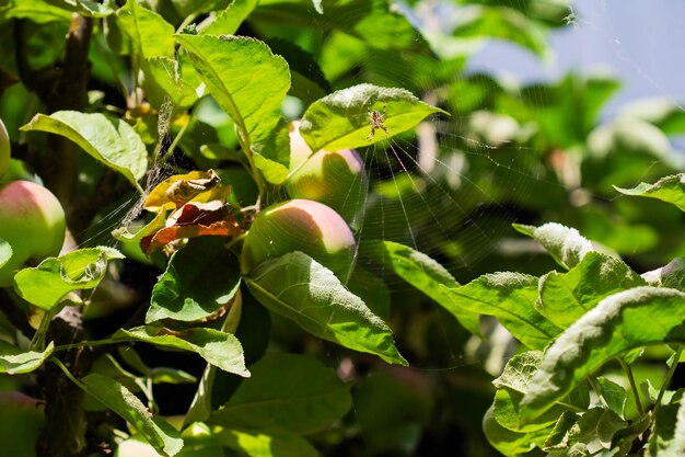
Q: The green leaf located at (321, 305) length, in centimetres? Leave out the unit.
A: 8.1
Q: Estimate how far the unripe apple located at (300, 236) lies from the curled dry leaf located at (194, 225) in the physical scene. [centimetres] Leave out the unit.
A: 5.3
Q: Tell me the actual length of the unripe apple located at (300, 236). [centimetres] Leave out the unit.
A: 5.2
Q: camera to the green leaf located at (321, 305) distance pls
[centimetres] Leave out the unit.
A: 59.4
